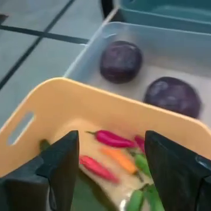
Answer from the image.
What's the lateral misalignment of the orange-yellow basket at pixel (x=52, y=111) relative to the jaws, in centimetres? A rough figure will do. Should be 7cm to the left.
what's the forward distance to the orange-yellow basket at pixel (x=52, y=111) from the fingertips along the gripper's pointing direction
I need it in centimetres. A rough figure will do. Roughly 14cm ahead of the tips.
